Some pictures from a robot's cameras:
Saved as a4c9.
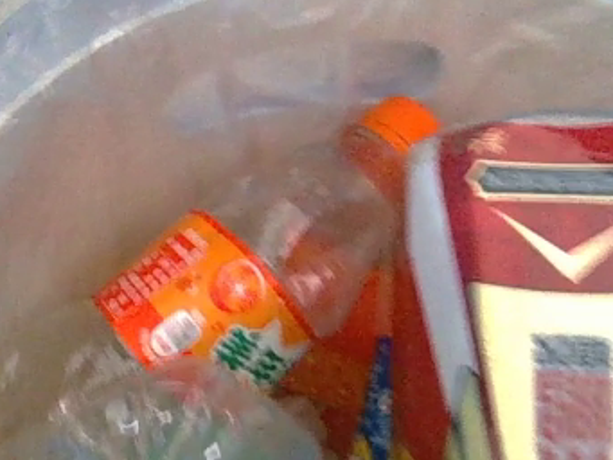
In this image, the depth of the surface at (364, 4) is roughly 20 cm.
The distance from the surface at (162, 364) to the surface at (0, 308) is 5 cm.
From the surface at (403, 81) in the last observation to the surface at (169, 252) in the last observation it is 9 cm.
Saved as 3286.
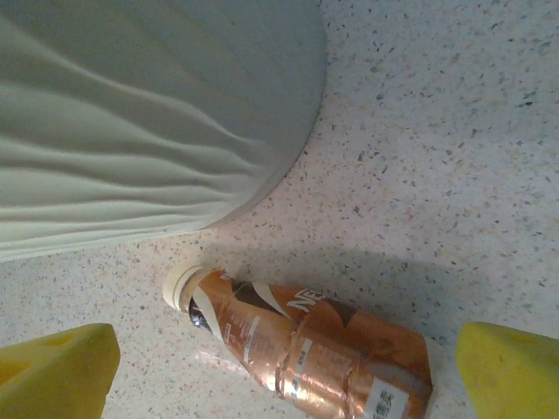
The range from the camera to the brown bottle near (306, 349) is 15 cm.
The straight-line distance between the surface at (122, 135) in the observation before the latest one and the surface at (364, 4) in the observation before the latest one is 7 cm.
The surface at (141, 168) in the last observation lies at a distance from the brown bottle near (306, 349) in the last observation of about 10 cm.
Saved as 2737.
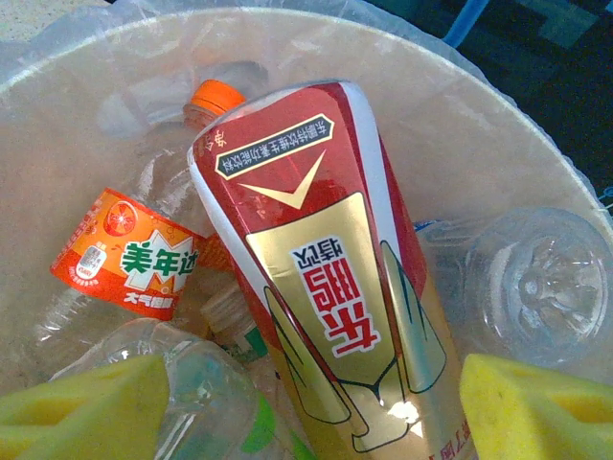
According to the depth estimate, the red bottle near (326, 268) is 12 cm from the camera.
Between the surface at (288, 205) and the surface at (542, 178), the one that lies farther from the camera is the surface at (542, 178).
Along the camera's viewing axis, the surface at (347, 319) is 12 cm out.
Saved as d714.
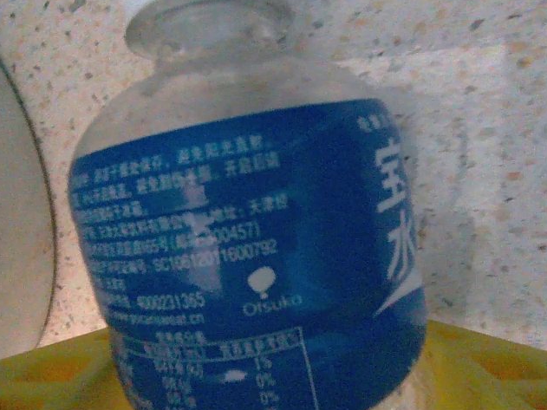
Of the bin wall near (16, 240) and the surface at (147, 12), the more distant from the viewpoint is the bin wall near (16, 240).
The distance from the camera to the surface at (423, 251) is 10 cm.
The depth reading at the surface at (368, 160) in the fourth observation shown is 6 cm.
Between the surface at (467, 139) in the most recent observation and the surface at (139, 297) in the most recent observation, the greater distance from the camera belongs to the surface at (467, 139) in the most recent observation.
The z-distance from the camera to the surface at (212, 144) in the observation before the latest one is 12 cm.
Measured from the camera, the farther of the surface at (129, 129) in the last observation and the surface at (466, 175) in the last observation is the surface at (466, 175) in the last observation.
